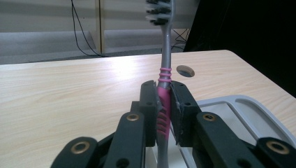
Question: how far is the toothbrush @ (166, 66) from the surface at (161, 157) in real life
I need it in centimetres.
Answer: 5.9 centimetres

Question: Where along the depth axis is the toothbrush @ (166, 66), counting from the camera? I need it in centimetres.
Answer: 10.4 centimetres

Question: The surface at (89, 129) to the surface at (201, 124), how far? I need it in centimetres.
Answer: 20.7 centimetres

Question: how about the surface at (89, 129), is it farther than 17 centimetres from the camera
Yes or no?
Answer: Yes

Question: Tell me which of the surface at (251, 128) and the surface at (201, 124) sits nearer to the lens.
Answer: The surface at (201, 124)

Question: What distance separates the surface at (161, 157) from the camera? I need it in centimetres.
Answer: 9.7 centimetres

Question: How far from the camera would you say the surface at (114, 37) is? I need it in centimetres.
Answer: 169.8 centimetres

